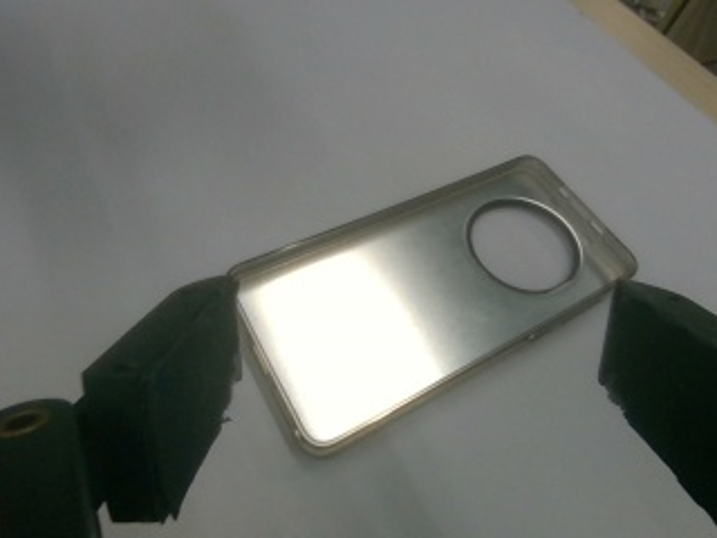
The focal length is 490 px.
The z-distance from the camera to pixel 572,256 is 22.5 centimetres.
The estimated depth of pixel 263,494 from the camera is 15.4 centimetres.
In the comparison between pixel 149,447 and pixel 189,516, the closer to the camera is pixel 149,447.
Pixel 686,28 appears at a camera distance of 140.0 centimetres.
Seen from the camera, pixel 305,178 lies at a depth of 23.1 centimetres.
